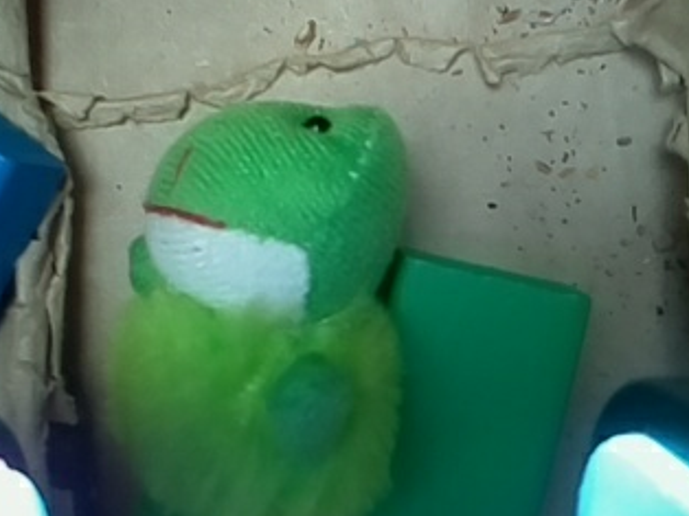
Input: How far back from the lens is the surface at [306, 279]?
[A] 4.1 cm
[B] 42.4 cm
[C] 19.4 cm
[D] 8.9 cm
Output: [D] 8.9 cm
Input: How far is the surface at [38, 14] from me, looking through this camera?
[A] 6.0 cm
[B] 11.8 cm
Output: [B] 11.8 cm
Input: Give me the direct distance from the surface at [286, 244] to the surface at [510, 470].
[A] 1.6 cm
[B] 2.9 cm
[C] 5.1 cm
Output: [C] 5.1 cm
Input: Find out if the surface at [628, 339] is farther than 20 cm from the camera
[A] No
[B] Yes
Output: [A] No
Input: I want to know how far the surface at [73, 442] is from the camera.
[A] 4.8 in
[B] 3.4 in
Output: [A] 4.8 in
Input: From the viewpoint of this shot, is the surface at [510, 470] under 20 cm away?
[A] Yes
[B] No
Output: [A] Yes
